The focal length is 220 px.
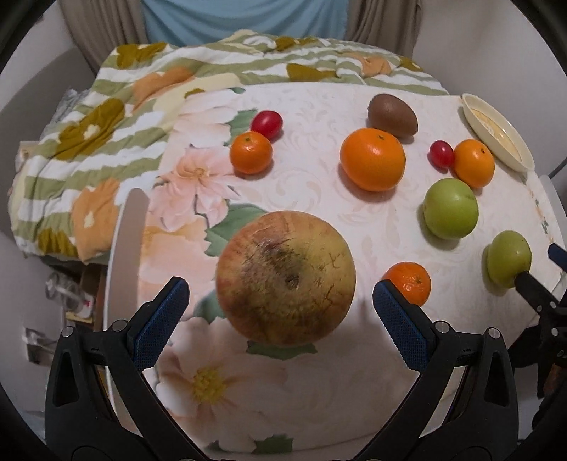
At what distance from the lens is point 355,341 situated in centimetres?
12.4

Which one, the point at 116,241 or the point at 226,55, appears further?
the point at 226,55

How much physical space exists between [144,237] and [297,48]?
105.8cm

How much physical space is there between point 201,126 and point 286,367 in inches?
9.96

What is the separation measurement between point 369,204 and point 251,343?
0.467 feet

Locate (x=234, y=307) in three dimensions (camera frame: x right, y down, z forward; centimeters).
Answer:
(-2.1, 4.0, 8.8)

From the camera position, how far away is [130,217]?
0.14 m

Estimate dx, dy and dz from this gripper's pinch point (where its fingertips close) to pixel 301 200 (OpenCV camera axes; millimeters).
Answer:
(16, -48, 47)

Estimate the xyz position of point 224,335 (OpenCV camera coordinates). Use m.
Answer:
(-0.038, 0.079, 0.127)

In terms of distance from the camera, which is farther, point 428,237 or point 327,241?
point 428,237

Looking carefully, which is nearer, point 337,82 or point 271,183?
point 271,183

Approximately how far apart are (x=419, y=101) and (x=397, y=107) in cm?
15.1

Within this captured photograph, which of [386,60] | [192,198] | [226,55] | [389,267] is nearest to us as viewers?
[389,267]

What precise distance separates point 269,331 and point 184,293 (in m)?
0.05

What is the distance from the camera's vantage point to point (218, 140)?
0.22m

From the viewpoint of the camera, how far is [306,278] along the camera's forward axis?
9.3 cm

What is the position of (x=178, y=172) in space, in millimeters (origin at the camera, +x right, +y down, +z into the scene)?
(-102, -44, 194)

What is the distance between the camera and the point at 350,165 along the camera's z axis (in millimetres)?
163

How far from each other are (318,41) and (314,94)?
897 millimetres

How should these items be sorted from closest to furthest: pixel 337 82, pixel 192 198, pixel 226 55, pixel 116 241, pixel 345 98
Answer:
1. pixel 116 241
2. pixel 192 198
3. pixel 345 98
4. pixel 337 82
5. pixel 226 55

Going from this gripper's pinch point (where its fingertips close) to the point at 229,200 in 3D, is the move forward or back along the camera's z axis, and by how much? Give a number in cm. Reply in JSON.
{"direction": "forward", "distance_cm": 4.8}

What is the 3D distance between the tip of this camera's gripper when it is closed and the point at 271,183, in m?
0.09

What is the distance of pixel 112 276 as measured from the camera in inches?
4.16

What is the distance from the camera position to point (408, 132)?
0.20m

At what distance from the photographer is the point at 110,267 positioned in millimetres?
106

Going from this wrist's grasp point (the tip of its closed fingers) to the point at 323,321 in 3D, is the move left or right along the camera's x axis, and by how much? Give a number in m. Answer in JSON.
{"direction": "right", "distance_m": 0.019}

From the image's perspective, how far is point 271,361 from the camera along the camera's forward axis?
119mm
